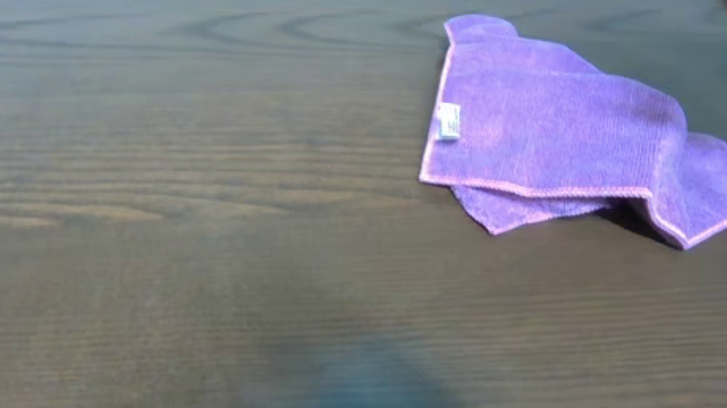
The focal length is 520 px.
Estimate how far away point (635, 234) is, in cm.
31.7
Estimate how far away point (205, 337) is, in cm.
25.6
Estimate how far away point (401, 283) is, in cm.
28.4
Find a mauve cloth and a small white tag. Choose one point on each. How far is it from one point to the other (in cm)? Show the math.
Mauve cloth: at (575, 141), depth ~ 35.5 cm
Small white tag: at (449, 113), depth ~ 38.2 cm
Offset across the image ~ 8.6 cm
Depth offset = 38.2 - 35.5 = 2.7 cm
Total distance = sqrt(offset across the image**2 + depth offset**2) = sqrt(8.6**2 + 2.7**2) = 9.0 cm
